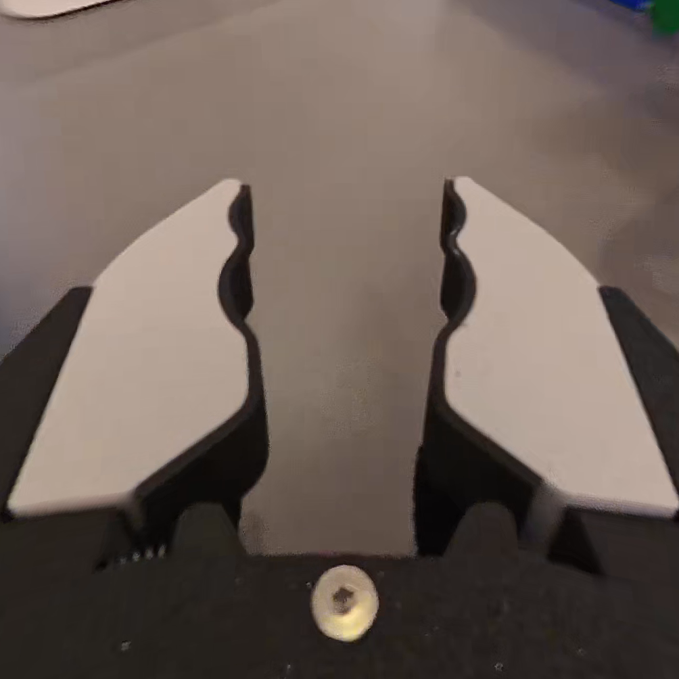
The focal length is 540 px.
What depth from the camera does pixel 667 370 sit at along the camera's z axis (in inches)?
3.07

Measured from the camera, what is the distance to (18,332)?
23.7 centimetres

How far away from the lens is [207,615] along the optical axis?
0.055 meters

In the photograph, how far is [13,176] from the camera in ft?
0.919

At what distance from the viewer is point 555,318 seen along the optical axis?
86 millimetres

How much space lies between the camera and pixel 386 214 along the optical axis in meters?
0.276

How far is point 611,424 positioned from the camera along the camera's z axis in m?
0.072

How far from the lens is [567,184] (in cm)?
29.2

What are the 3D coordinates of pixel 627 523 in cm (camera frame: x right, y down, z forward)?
(3.1, 1.9, 6.4)

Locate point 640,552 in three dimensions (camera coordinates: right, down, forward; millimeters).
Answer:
(31, 21, 62)

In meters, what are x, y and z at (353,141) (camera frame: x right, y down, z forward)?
(0.008, -0.118, 0.303)

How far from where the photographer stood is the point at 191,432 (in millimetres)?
73
